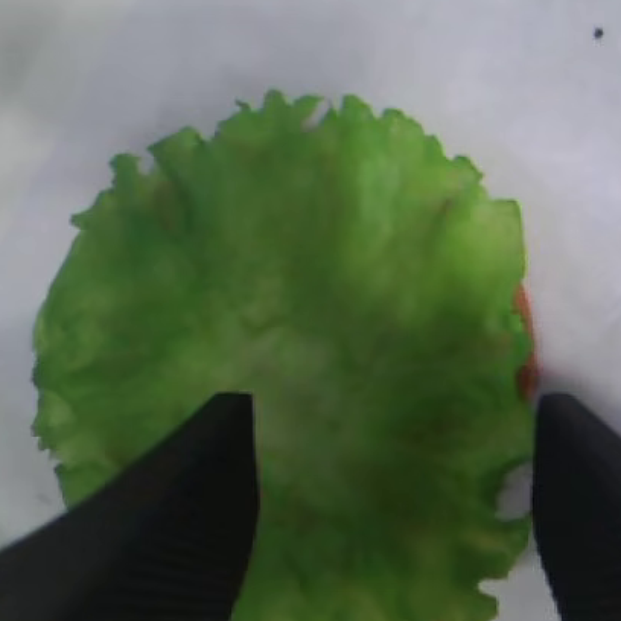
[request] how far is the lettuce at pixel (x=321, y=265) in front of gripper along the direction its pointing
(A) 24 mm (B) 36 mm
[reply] B
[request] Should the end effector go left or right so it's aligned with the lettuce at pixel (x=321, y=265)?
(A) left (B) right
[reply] A
